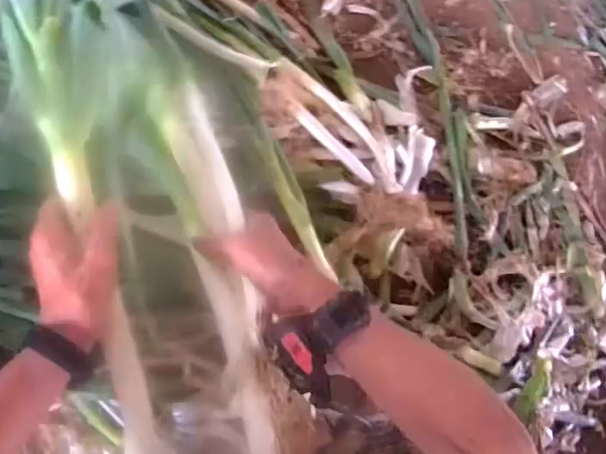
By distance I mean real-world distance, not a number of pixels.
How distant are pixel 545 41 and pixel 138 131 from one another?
1.291m

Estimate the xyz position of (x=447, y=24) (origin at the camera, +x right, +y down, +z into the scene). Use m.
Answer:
(0.370, -0.475, 1.193)

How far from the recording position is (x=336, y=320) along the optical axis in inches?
17.65

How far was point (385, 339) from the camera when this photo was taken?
433 millimetres

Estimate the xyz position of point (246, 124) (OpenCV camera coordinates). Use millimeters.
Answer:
(-87, -160, 815)

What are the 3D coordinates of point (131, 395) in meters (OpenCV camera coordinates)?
(-0.129, 0.136, 0.386)

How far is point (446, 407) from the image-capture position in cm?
38.7

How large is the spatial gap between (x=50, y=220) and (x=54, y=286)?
0.195 feet

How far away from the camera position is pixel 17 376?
0.321 meters

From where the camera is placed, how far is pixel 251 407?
1.393 feet

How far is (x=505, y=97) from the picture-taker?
1215mm

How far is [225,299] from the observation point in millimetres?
477

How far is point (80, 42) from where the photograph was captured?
476 millimetres

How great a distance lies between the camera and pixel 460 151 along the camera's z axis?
106.7cm
